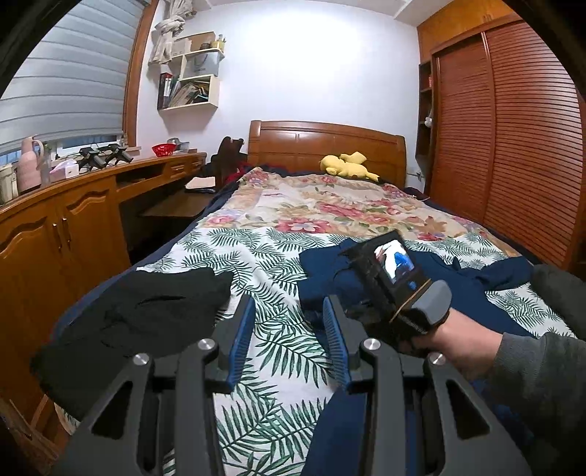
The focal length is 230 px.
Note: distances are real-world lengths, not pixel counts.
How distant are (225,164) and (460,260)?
1.323m

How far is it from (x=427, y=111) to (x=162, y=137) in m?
2.619

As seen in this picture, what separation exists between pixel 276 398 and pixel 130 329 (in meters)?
0.221

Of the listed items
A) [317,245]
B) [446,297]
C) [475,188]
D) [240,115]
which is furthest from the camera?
[240,115]

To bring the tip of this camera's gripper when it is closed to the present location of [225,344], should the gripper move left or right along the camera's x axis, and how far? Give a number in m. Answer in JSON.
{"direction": "left", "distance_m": 0.026}

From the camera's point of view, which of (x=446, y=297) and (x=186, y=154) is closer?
(x=446, y=297)

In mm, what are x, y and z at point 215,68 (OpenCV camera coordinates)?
(-674, -1578, 1489)

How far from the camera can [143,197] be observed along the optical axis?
1201 millimetres

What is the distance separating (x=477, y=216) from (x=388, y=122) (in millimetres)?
1310

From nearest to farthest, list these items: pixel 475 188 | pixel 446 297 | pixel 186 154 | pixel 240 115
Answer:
pixel 446 297, pixel 475 188, pixel 186 154, pixel 240 115

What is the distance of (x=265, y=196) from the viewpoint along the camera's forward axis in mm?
1269

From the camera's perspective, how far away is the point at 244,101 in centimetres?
177.5

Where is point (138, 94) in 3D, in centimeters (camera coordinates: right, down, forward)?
(-123.8, -121.0, 120.3)

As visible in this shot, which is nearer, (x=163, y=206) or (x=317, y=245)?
(x=317, y=245)

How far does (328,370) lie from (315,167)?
181.1 centimetres

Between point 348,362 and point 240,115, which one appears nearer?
point 348,362

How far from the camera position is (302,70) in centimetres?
165.3

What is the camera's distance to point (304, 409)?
20.9 cm

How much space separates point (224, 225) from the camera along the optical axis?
81.1cm

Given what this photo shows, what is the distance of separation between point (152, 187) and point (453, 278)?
1521 millimetres

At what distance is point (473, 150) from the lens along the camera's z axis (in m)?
1.025

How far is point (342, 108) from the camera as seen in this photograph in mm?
1804

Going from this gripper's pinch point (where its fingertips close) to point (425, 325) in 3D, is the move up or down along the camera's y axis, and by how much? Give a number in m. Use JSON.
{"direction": "down", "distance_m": 0.042}

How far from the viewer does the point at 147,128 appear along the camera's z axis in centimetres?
147.8

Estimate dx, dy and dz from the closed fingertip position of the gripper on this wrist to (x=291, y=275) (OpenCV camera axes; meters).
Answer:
(0.002, 0.038, 0.379)

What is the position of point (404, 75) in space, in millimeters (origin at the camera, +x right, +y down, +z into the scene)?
(1162, -1718, 1596)

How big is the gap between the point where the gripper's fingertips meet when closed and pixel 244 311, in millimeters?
34
